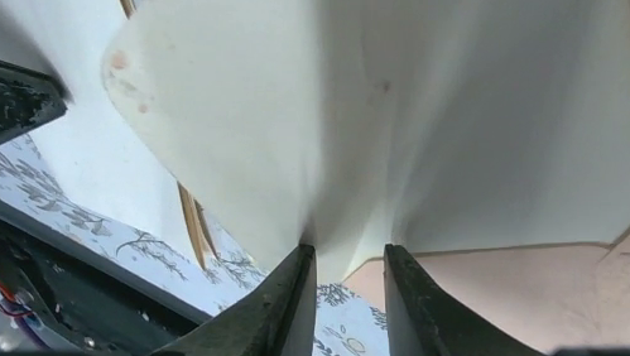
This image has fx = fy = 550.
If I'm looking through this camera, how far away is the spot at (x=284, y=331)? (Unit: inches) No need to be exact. The depth is 4 in.
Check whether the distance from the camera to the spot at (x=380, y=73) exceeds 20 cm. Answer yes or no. No
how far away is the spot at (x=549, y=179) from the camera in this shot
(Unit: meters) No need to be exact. Around 0.12 m.
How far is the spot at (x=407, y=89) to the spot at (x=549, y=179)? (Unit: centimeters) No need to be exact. ~4 cm
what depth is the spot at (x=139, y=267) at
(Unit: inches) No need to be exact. It's about 11 in away.
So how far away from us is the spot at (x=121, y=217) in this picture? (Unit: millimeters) Around 245 mm.
